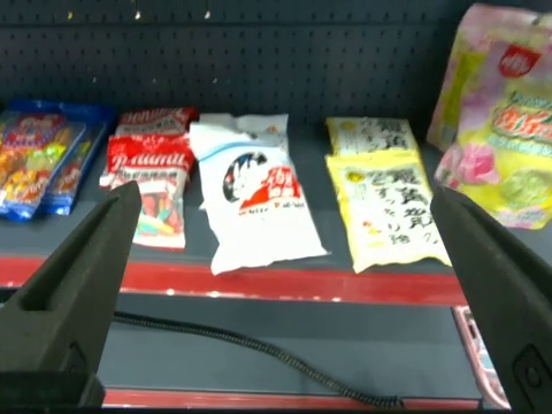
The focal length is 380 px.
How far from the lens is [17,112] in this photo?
0.574m

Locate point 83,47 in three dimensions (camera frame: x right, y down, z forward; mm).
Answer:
(-280, -231, 538)

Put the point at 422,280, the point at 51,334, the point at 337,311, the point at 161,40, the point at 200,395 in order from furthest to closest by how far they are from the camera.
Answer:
the point at 337,311, the point at 200,395, the point at 161,40, the point at 422,280, the point at 51,334

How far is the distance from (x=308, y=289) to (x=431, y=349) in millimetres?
461

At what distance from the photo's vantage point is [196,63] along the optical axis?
0.556 m

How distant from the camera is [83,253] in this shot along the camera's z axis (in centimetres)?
9.0

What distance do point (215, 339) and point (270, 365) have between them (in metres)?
0.121

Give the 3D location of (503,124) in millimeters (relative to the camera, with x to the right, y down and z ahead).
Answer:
(258, -93, 439)

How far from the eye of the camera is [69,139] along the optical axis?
1.779 feet

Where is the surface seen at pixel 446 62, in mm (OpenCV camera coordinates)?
(243, -205, 549)

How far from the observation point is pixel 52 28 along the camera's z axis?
1.696ft

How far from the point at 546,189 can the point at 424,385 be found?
45.0 centimetres

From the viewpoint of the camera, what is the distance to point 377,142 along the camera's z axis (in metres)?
0.566

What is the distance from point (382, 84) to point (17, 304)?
1.910 feet

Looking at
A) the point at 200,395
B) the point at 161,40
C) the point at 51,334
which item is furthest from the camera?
the point at 200,395

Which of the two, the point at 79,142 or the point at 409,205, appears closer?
the point at 409,205

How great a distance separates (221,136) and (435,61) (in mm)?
326

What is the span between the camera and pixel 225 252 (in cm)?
41.8

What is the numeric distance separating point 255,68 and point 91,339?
530 mm

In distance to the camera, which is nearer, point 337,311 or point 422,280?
point 422,280

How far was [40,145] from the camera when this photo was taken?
526 millimetres

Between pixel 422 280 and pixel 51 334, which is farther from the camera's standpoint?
pixel 422 280

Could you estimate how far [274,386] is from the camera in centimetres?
70.3
